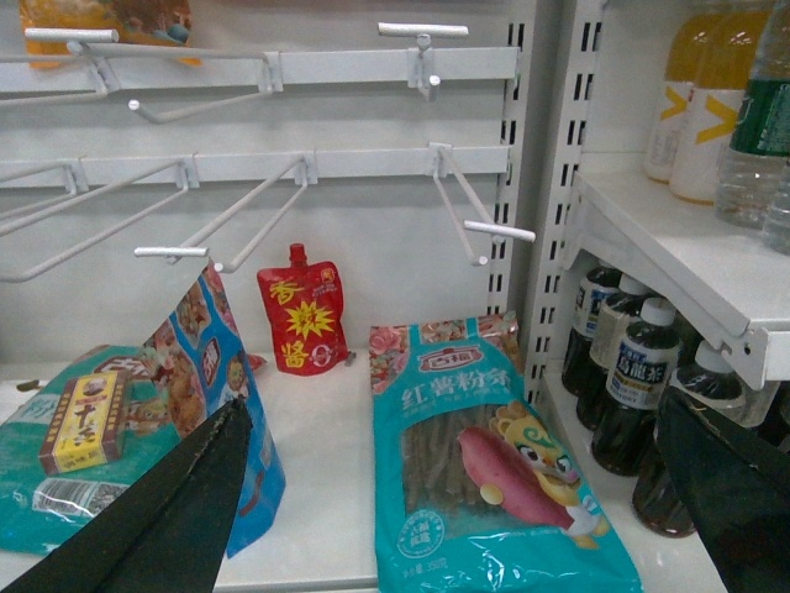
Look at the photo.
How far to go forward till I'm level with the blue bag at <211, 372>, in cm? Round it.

Approx. 24 cm

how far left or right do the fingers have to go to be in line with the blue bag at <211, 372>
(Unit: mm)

Left: 160 mm

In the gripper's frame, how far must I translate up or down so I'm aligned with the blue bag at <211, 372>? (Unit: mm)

Down: 174 mm

